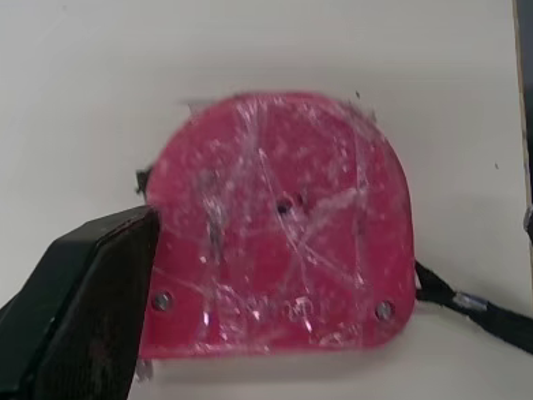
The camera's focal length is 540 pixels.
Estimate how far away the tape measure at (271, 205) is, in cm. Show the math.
Real size: about 4.9 cm
Edges: (266, 93), (279, 352)
Apparent size = sqrt((279 - 266)^2 + (352 - 93)^2) = 259 px
Depth = focal length * real size / apparent size = 540 * 4.9 / 259 = 10.2 cm
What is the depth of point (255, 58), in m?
0.136
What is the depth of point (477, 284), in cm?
12.4
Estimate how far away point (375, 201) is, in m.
0.101
